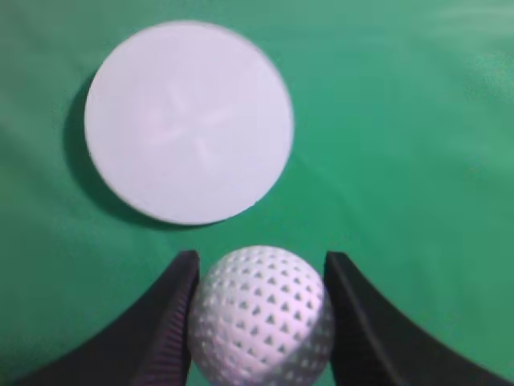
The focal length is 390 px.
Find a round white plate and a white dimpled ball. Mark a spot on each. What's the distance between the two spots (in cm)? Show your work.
Round white plate: pixel (189, 121), depth ≈ 23.3 cm
White dimpled ball: pixel (261, 316), depth ≈ 9.0 cm
Offset in the image plane ≈ 7.7 cm
Depth offset = 23.3 − 9.0 = 14.3 cm
Straight-line distance = √(offset in the image plane² + depth offset²) = √(7.7² + 14.3²) = 16.2 cm
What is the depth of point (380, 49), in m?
0.237
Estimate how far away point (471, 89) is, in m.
0.239
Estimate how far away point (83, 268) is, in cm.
24.6
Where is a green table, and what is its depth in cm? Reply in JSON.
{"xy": [401, 145], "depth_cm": 24.1}
